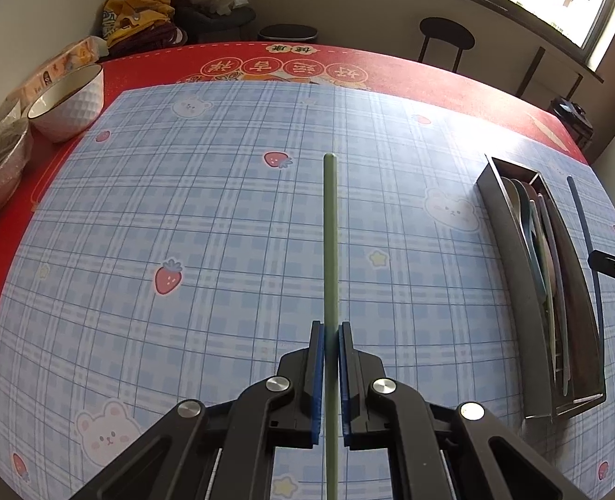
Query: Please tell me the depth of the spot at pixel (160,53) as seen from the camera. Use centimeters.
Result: The depth is 46.3 cm.
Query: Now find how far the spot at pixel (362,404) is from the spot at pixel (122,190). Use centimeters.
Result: 30.0 cm
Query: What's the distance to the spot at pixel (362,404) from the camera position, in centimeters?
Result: Approximately 7.3 cm.
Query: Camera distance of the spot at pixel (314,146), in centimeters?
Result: Somewhere near 30.1 cm.
